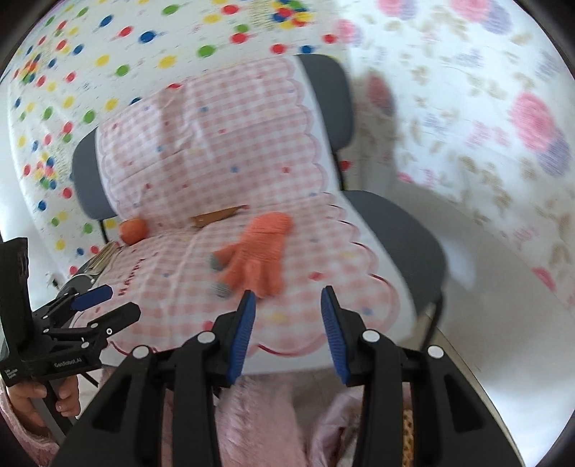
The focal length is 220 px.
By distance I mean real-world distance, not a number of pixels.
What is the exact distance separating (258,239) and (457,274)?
0.544 meters

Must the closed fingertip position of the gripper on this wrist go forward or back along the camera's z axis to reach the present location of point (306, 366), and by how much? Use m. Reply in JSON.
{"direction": "forward", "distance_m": 0.081}

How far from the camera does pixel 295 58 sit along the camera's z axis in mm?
389

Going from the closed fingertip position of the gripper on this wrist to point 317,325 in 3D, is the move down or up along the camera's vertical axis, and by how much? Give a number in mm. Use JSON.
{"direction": "down", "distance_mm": 54}

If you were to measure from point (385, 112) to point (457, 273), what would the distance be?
1.710 ft

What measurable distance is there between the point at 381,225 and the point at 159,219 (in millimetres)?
521

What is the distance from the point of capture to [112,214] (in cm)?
49.0

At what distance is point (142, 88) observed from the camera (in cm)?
43.5

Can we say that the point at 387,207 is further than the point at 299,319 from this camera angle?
Yes

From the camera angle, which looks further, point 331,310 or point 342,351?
point 331,310

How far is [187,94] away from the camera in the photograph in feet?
1.278

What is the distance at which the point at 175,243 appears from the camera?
417 millimetres

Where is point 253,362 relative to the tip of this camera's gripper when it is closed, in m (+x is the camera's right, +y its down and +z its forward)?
(-0.038, 0.096, 0.087)

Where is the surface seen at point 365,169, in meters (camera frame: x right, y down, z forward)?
(0.303, -0.283, 0.791)

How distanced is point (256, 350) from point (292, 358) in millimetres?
40

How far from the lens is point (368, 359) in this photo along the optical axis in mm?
68

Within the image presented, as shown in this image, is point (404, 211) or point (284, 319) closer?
point (284, 319)

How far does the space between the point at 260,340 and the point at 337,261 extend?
14.7 centimetres

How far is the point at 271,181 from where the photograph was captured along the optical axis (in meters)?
0.500

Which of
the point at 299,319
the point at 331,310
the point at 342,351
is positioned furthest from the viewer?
the point at 299,319

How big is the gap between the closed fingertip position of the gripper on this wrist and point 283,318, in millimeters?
121

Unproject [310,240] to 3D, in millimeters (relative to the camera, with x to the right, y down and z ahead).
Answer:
(37, -3, 351)

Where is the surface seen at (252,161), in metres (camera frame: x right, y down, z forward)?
(-0.078, -0.181, 0.472)

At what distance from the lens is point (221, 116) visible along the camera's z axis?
16.39 inches

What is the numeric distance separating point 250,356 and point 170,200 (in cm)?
41.9

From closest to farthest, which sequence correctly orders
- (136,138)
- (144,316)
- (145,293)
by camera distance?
(144,316)
(145,293)
(136,138)

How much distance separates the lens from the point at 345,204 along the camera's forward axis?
0.427 m
